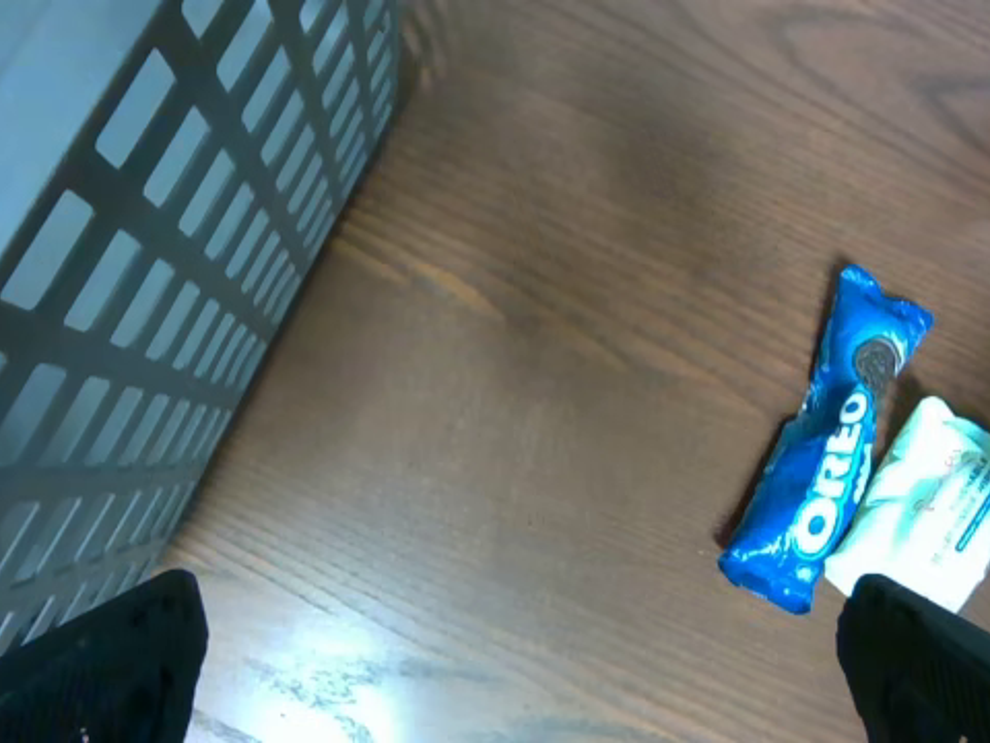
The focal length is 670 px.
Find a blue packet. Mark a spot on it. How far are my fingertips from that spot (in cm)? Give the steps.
Where the fingertips would meet: pixel (511, 610), depth: about 9.5 cm
Blue packet: pixel (817, 471), depth: about 34.3 cm
Ahead = object depth - fingertip depth = 34.3 - 9.5 = 24.8 cm
Right of the fingertips: about 15.5 cm
Down from the fingertips: about 1.7 cm
Total distance = sqrt(ahead^2 + right^2 + down^2) = sqrt(24.8^2 + 15.5^2 + 1.7^2) = 29.3 cm
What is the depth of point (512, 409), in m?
0.374
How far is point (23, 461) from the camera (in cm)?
17.8
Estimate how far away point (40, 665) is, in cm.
6.8
